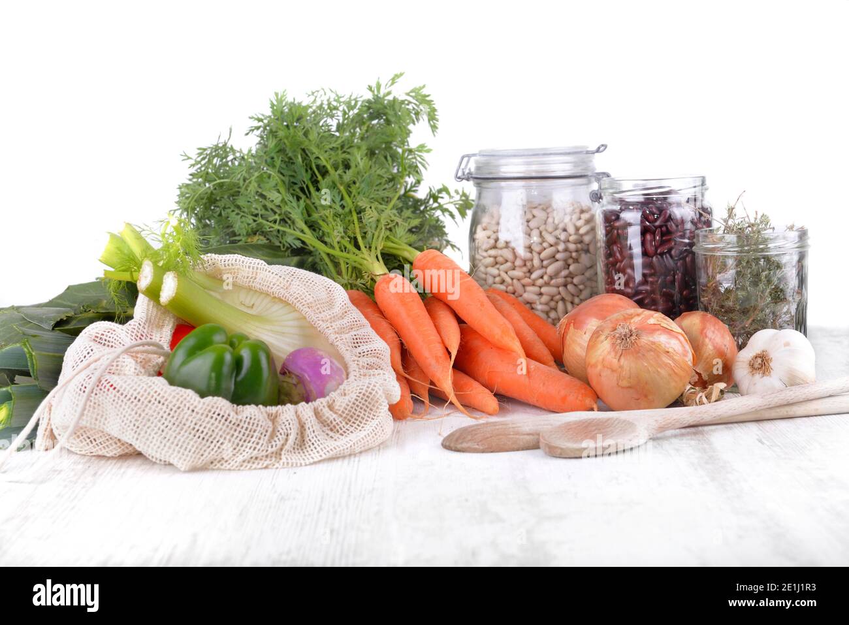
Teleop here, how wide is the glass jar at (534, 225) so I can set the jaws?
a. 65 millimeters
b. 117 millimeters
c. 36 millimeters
b
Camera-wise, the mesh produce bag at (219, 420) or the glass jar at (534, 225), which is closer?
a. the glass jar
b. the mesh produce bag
b
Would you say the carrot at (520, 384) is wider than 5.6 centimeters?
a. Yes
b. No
b
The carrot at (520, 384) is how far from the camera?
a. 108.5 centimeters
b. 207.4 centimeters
a
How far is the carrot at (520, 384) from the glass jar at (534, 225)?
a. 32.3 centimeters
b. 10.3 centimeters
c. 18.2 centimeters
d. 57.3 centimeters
c
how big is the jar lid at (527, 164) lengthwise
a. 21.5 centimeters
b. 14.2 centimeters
b
